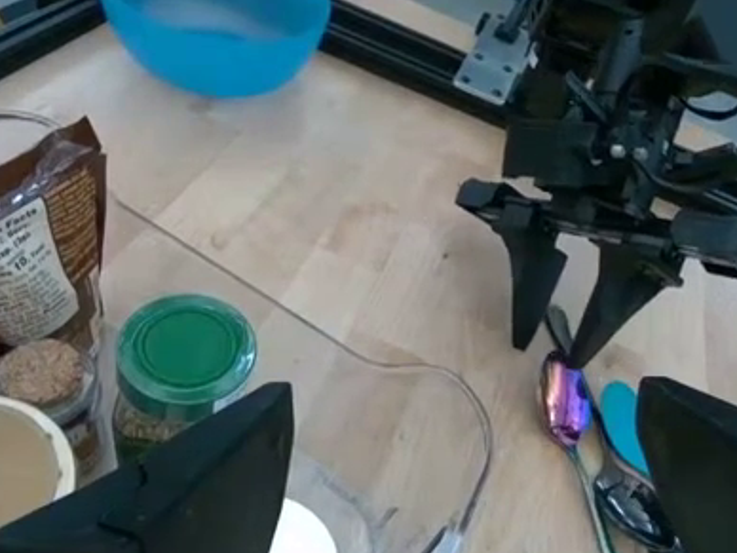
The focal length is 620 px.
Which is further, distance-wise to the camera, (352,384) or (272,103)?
(272,103)

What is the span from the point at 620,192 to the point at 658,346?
5.78 inches

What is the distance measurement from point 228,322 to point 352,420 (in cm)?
13.2

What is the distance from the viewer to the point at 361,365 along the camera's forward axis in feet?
1.148

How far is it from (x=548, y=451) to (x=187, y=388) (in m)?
0.222

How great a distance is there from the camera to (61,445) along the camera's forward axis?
0.556 feet

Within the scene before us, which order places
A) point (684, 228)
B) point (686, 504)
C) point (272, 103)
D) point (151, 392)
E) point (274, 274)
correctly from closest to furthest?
point (686, 504), point (151, 392), point (684, 228), point (274, 274), point (272, 103)

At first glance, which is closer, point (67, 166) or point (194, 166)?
point (67, 166)

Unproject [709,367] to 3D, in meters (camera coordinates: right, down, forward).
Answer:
(0.238, 0.064, 0.412)

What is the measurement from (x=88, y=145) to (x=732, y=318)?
44.9 centimetres

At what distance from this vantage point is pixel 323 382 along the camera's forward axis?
336 mm

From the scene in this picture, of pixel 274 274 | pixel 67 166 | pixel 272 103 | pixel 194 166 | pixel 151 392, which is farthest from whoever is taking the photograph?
pixel 272 103

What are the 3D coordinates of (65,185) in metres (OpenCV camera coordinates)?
(-0.116, -0.035, 0.243)

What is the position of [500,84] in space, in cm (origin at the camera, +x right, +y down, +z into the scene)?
(12.1, -17.4, 55.8)

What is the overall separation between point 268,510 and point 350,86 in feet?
1.620

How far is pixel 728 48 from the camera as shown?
273 millimetres

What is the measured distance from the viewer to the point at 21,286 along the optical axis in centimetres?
24.2

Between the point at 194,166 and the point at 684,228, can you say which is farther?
the point at 194,166

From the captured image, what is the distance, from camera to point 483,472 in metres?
0.321

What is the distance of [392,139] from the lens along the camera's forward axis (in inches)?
19.84

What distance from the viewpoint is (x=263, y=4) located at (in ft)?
1.746

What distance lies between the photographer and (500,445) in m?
0.334

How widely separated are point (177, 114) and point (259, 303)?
7.22 inches
